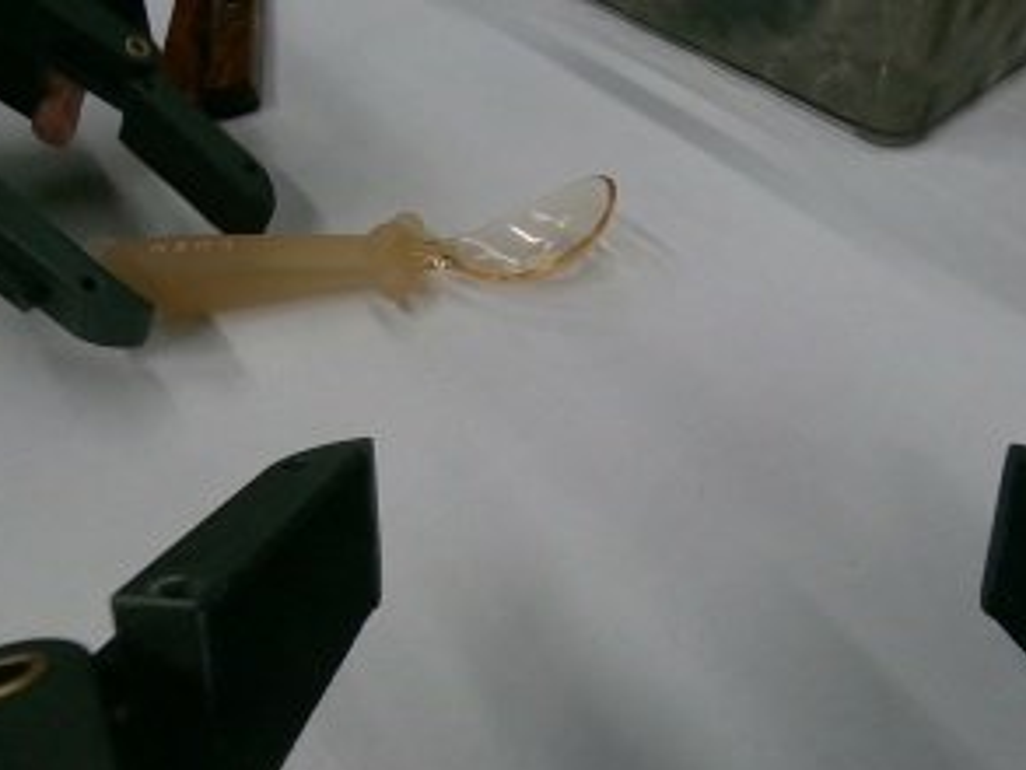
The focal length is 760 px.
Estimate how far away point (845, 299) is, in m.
0.169
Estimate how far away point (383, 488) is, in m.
0.155
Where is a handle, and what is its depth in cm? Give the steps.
Position in the image: (201, 274)
Edges: (263, 235), (269, 301)
Apparent size = sqrt((269 - 263)^2 + (301 - 235)^2) = 66 px
Actual size ≈ 1.6 cm
Distance = focal length * actual size / apparent size = 760 * 1.6 / 66 = 18.4 cm
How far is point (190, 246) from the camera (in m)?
0.183
